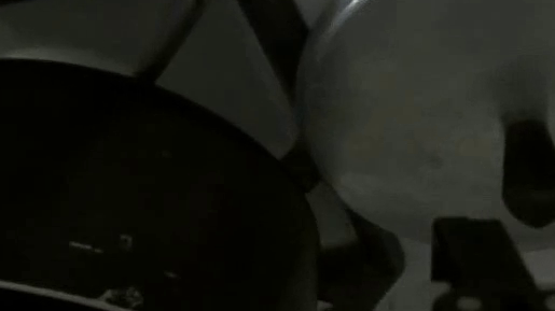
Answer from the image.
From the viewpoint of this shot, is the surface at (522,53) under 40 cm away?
yes
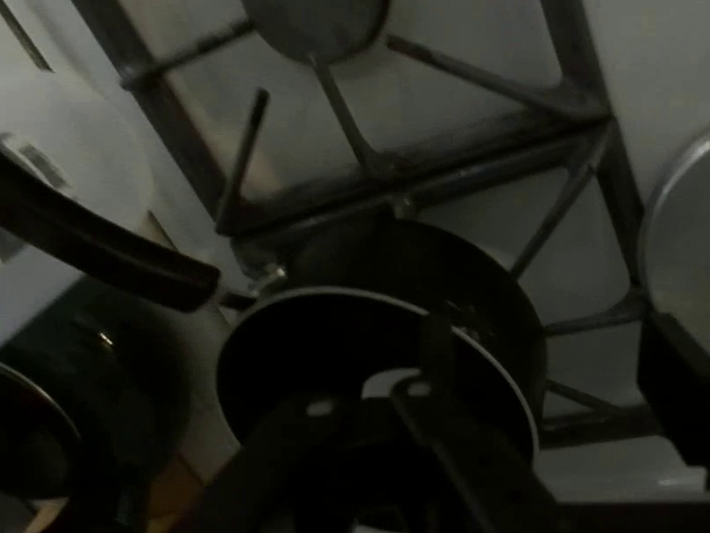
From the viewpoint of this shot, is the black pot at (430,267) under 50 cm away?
yes
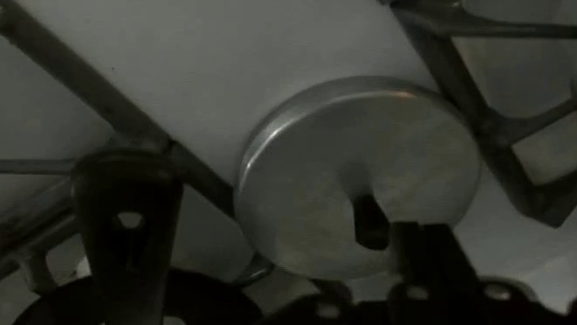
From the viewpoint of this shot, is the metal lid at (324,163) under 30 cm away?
no
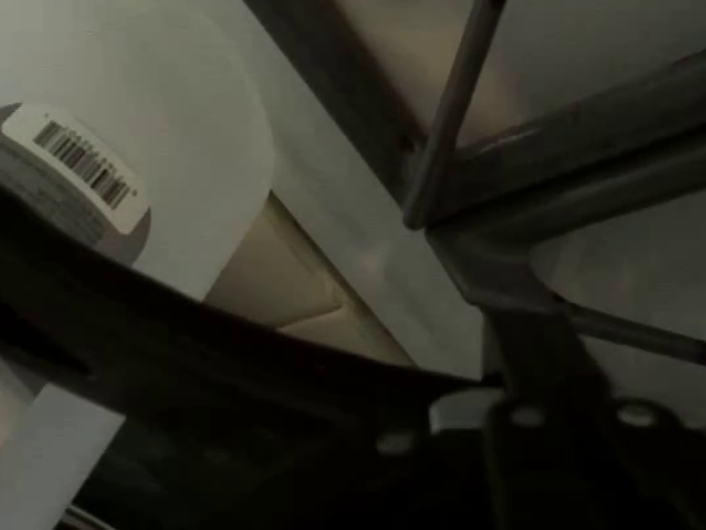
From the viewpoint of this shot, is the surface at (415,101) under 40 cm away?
yes
